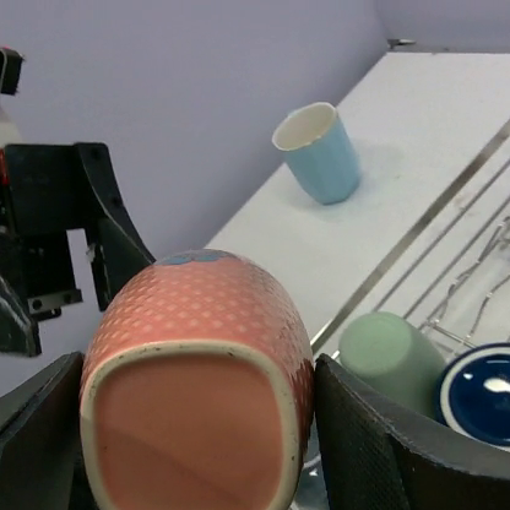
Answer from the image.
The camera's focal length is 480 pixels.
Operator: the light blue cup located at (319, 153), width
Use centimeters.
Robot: 7.7 cm, roughly.
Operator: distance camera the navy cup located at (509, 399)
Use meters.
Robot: 0.289 m.
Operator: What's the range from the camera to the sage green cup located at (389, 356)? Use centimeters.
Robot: Roughly 32.7 cm.
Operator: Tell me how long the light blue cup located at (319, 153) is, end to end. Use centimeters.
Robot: Estimated 12.9 cm.
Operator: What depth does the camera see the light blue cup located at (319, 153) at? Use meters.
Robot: I'd estimate 0.563 m.
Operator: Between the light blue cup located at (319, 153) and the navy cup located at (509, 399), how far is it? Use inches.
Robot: My estimate is 14.3 in.
